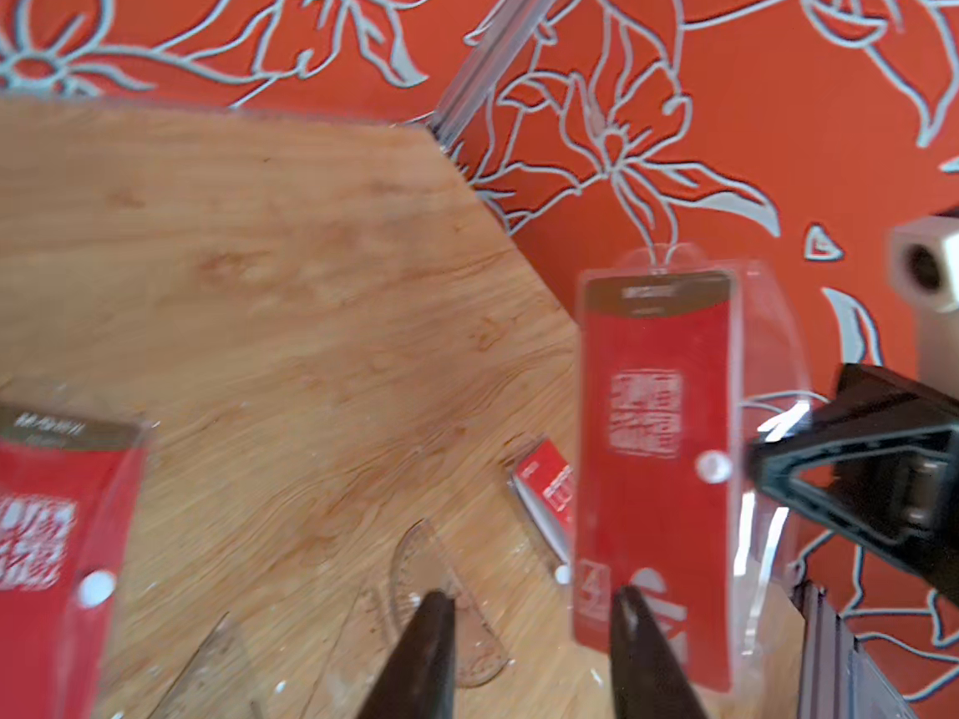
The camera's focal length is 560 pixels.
<question>Pick the item nearer the photo's left edge: the ruler near 423,569 or the red card near 657,524?</question>
<answer>the ruler</answer>
<question>In pixel coordinates, is x of the red card near 657,524 minus x of the white snap near 99,582 negative or positive?</question>
<answer>positive</answer>
<question>Assuming identical actual sizes, which would cover more pixels: the ruler near 423,569 or the white snap near 99,582?</question>
<answer>the white snap</answer>
<question>A robot must accept the correct claim about distance to the camera. Which does it accept: the red card near 657,524 is nearer or the ruler near 423,569 is nearer?</question>
<answer>the red card is nearer</answer>
<question>Of two statements, 'the white snap near 99,582 is left of the centre' and 'the white snap near 99,582 is right of the centre', which is true, the second or the first?</question>
<answer>the first</answer>
